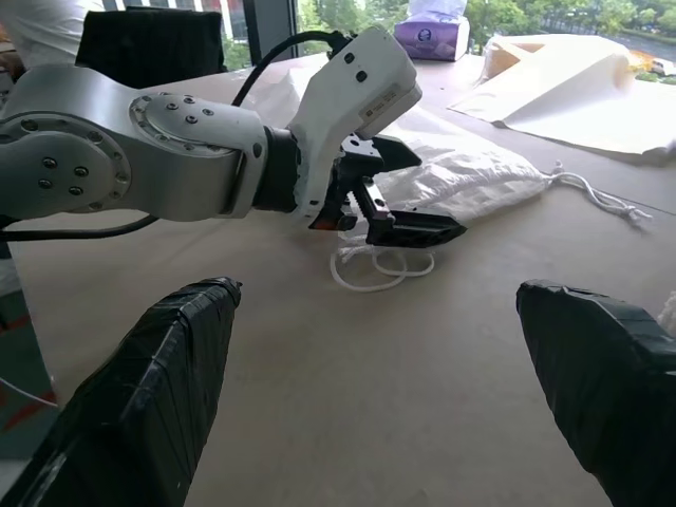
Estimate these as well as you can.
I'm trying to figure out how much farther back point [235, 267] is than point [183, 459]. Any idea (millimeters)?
221 millimeters

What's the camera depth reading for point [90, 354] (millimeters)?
237 millimeters

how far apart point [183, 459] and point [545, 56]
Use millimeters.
611 millimeters

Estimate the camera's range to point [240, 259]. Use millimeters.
296 millimeters

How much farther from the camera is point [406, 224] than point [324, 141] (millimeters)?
38 millimeters

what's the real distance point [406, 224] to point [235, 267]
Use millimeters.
121 millimeters

